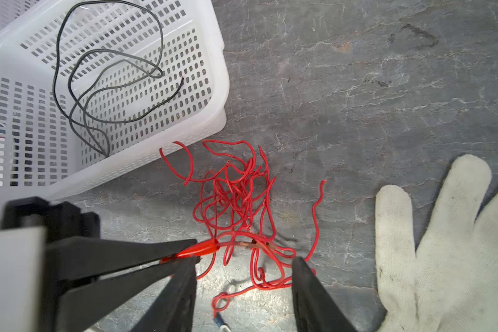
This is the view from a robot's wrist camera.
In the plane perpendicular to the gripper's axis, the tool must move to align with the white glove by 19 cm to the right and 10 cm down.
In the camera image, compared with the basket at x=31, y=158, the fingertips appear lower.
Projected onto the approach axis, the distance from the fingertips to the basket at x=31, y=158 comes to 21 cm.
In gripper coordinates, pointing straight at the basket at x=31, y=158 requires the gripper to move down.
